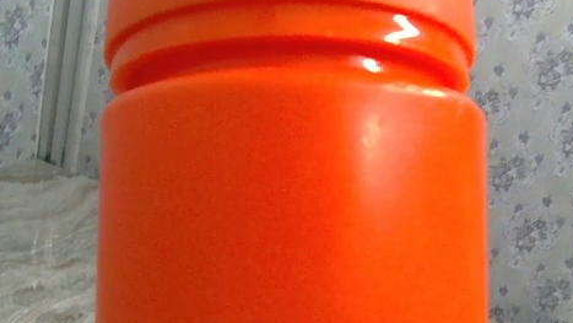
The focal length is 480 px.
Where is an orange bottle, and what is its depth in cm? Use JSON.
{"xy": [292, 260], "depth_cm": 5.1}
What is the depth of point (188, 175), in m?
0.053
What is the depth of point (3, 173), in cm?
57.3
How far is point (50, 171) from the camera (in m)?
0.614
